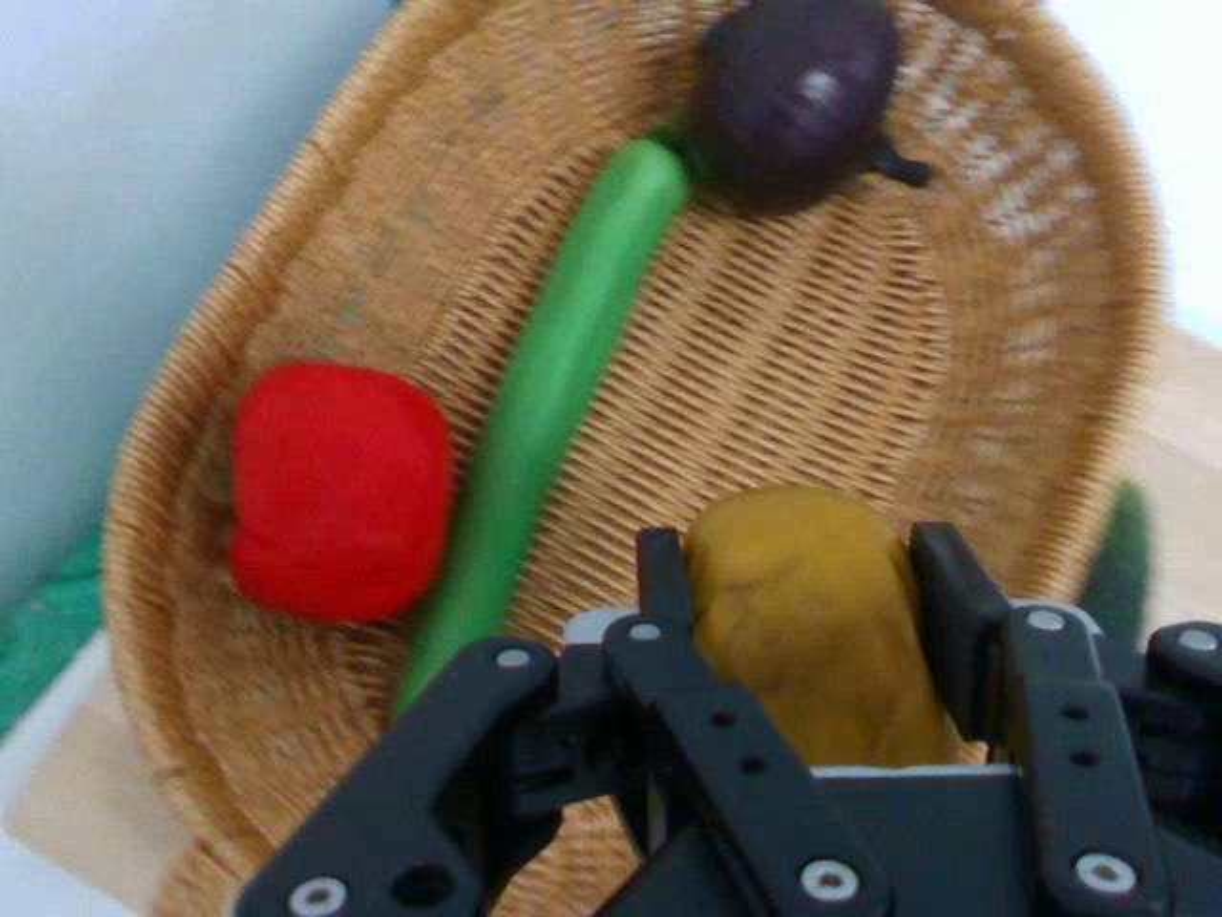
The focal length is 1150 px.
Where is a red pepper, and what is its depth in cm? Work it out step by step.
Position in the image: (342, 493)
Endpoints: (336, 622), (346, 366)
Apparent size = sqrt((346 - 336)^2 + (622 - 366)^2) = 256 px
Actual size: about 7.6 cm
Distance from the camera = focal length * actual size / apparent size = 1150 * 7.6 / 256 = 34.1 cm
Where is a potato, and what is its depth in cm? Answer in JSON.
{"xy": [821, 621], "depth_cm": 17.2}
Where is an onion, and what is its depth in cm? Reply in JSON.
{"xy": [799, 90], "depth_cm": 36.8}
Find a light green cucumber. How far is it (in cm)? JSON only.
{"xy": [554, 381], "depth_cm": 37.9}
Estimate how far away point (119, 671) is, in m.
0.309
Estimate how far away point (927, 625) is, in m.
0.179
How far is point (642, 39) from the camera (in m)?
0.412
